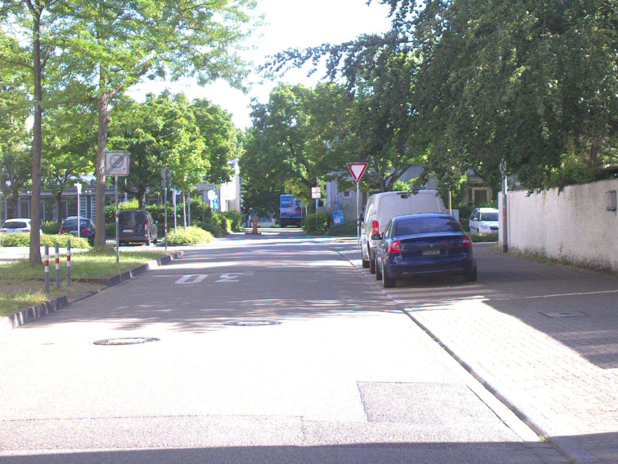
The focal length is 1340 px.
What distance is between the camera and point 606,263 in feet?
89.6

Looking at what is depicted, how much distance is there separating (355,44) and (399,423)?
566 inches

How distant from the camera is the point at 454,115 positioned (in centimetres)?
2469

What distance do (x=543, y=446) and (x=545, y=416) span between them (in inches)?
43.4

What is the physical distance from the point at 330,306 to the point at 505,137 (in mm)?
4775

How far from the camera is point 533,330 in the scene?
16.4 m

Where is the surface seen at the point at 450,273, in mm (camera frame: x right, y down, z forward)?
(2683, 783, 25403)

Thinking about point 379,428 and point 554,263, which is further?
point 554,263

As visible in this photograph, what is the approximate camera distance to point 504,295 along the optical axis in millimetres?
22667

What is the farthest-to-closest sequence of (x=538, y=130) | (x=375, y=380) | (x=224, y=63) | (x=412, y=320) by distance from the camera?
(x=224, y=63), (x=538, y=130), (x=412, y=320), (x=375, y=380)

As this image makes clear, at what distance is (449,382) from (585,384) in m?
1.26

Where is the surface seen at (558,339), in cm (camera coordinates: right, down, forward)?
(285, 122, 1528)

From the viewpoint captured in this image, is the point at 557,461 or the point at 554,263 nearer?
the point at 557,461

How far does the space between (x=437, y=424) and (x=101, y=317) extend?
11.1 meters

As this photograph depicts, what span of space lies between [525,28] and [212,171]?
48.2m

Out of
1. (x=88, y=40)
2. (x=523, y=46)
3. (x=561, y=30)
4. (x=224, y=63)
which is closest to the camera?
(x=523, y=46)

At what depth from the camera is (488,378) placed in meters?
12.4

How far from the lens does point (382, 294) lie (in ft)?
81.3

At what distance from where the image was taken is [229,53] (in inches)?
1735

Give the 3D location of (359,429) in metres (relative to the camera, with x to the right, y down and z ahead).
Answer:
(0.36, 1.39, 9.52)

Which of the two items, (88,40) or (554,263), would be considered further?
(88,40)

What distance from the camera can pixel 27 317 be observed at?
62.2 ft

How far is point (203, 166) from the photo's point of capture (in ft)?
222
